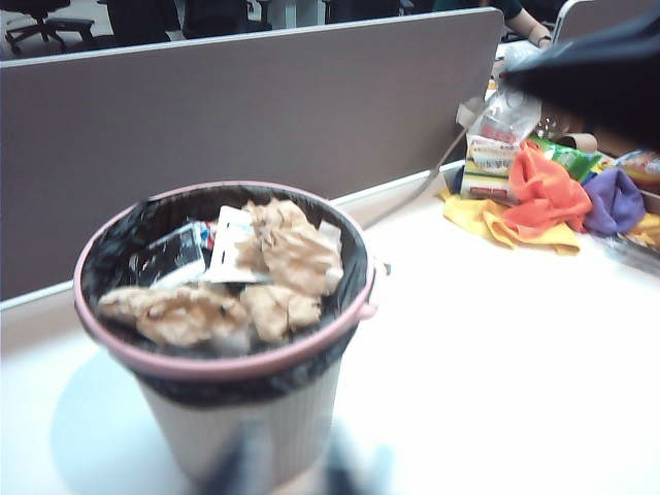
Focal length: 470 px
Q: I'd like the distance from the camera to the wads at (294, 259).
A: Looks like 379 mm.
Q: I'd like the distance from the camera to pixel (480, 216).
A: Looks like 915 mm.
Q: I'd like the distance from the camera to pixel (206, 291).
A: Looks like 362 mm.
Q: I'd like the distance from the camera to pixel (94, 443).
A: Looks like 541 mm.
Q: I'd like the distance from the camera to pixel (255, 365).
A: Looks like 320 mm.
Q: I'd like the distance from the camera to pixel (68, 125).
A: Looks like 593 mm.
